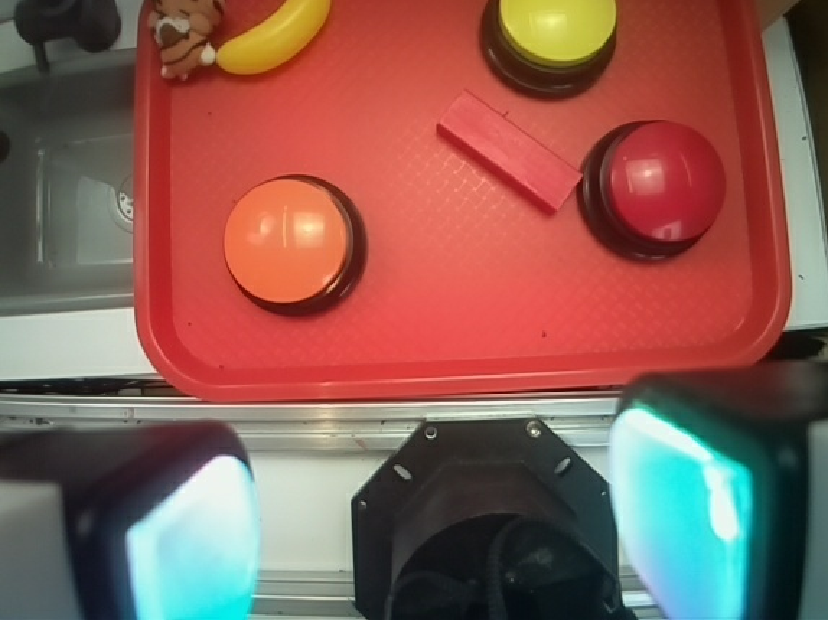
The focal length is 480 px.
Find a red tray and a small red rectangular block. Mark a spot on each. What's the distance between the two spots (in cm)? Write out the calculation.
Red tray: pixel (433, 332), depth: about 29.8 cm
Small red rectangular block: pixel (509, 150), depth: about 29.0 cm
Gap in the image plane: about 12.1 cm
Depth gap = 29.8 - 29.0 = 0.8 cm
Distance = sqrt(gap in the image plane^2 + depth gap^2) = sqrt(12.1^2 + 0.8^2) = 12.1 cm
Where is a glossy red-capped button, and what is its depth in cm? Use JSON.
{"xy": [664, 183], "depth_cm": 27.0}
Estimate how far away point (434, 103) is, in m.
0.303
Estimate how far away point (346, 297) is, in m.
0.298
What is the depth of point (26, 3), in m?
0.279
